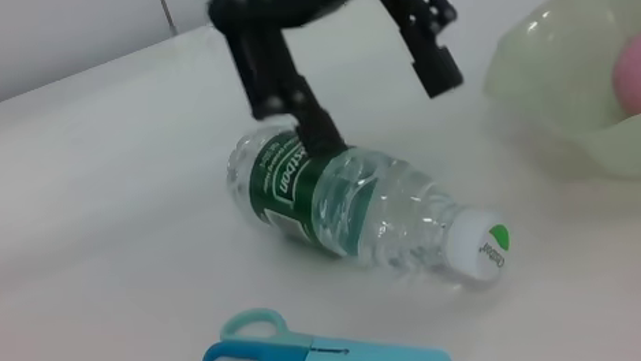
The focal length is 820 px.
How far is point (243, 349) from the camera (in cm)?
41.5
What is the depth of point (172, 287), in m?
0.487
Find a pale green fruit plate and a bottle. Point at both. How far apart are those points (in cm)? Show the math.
Pale green fruit plate: at (551, 67), depth ≈ 54.2 cm
Bottle: at (360, 204), depth ≈ 43.0 cm
Gap in the image plane ≈ 15.1 cm
Depth gap = 54.2 - 43.0 = 11.2 cm
Straight-line distance = √(gap in the image plane² + depth gap²) = √(15.1² + 11.2²) = 18.8 cm
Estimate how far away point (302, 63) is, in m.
0.736
